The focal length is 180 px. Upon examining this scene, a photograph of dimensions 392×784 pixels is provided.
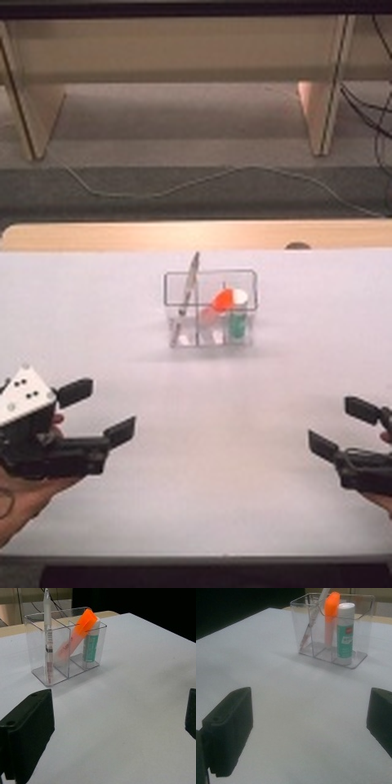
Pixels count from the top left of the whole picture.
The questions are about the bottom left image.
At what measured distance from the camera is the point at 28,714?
0.072 meters

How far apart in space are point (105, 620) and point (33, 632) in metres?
0.379

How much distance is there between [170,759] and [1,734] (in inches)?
8.91

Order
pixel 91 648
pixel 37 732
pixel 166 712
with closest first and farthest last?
pixel 37 732 → pixel 166 712 → pixel 91 648

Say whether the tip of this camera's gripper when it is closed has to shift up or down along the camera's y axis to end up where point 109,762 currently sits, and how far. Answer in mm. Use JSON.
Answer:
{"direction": "down", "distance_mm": 87}

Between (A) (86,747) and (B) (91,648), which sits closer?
(A) (86,747)

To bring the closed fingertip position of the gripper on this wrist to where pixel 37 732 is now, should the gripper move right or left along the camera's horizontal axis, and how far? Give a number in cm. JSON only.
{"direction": "left", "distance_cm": 4.1}

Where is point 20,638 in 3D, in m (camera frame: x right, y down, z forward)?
(-0.182, -0.112, 0.422)

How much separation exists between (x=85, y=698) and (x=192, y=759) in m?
0.181

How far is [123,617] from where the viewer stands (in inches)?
25.33

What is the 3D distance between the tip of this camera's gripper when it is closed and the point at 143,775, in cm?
14.6

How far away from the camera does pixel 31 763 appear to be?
7.3 cm

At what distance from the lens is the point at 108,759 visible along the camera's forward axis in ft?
0.726

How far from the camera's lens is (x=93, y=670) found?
1.195ft

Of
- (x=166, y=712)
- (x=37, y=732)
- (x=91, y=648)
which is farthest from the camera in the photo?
(x=91, y=648)

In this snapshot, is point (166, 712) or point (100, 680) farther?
point (100, 680)

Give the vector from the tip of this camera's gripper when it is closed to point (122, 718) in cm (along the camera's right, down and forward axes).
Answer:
(2.4, 4.3, 16.4)

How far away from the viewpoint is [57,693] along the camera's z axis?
30.1 centimetres

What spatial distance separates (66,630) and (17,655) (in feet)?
0.532

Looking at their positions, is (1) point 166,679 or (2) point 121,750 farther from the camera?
(1) point 166,679

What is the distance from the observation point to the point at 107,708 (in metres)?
0.289

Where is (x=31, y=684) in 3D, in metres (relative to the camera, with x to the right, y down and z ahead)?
(-0.113, -0.002, 0.308)

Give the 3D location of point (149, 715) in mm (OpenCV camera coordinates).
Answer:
(86, 48, 288)

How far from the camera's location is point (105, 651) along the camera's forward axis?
1.411 feet

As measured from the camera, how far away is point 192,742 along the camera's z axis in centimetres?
25.6

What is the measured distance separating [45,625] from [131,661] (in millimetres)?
208

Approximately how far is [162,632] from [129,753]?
1.533 ft
